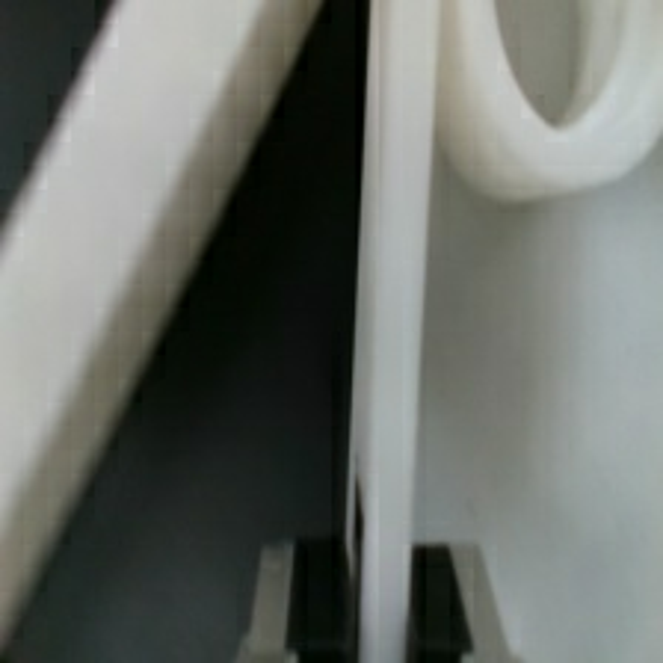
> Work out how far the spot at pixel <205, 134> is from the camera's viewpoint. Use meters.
0.086 m
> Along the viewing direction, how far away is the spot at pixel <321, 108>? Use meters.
0.115 m
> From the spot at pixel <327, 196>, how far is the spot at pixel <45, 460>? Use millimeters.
68 mm
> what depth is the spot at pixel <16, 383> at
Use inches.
3.5 in
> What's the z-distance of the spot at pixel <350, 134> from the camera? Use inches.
4.5 in
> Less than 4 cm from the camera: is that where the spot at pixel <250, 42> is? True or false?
False
